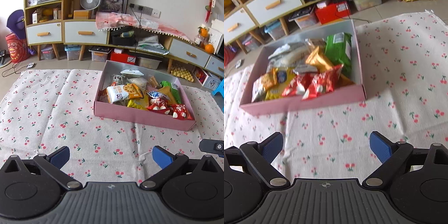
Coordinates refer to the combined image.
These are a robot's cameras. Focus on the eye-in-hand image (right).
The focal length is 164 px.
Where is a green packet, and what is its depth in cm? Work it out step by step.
Pixel: (339, 49)
Edge pixels: (324, 54), (350, 54)
Size in pixels = 350 − 324 = 26 px
Actual size ≈ 4.7 cm
Depth = focal length × actual size / size in pixels = 164 × 4.7 / 26 = 29.6 cm
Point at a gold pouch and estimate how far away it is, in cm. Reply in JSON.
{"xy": [319, 59], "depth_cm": 28.2}
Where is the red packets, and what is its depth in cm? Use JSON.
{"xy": [313, 84], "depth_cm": 23.7}
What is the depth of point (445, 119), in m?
0.192
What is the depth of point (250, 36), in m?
1.163
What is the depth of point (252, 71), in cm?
35.5
